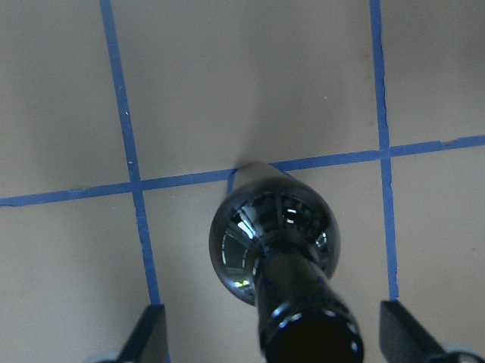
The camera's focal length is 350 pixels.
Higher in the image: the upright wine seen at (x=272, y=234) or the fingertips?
The upright wine seen at (x=272, y=234).

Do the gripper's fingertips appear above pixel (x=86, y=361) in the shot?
Yes.

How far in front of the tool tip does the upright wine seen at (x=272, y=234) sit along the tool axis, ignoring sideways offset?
Roughly 1 cm.

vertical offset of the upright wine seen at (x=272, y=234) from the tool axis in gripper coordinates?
Up 3 cm.

